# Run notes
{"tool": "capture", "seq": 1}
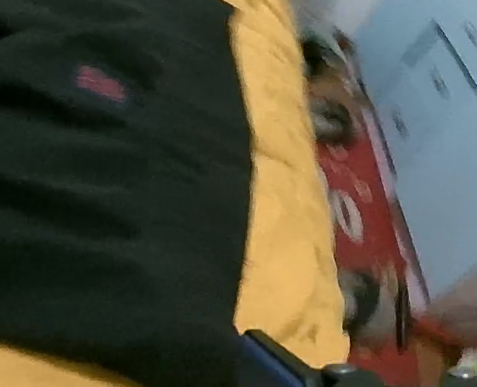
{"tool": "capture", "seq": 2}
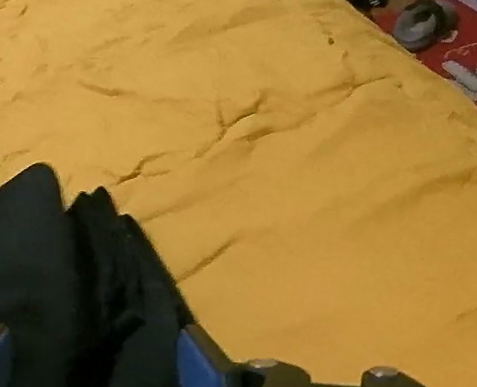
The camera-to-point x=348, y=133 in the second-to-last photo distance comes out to 160 centimeters.
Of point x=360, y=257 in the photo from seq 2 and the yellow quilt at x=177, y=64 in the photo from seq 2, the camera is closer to point x=360, y=257 in the photo from seq 2.
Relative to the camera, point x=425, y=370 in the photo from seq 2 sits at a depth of 19 centimeters.
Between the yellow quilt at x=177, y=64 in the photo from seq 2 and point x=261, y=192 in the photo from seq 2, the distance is 20 centimeters.
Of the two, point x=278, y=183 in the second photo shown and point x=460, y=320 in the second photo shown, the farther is point x=278, y=183 in the second photo shown.
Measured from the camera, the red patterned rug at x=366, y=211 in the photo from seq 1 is 147 centimeters away.
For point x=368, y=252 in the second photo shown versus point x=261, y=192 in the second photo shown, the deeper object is point x=261, y=192 in the second photo shown.
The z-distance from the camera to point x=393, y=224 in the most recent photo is 27 centimeters.
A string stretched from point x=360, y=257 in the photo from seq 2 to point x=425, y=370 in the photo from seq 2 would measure 7 centimeters.
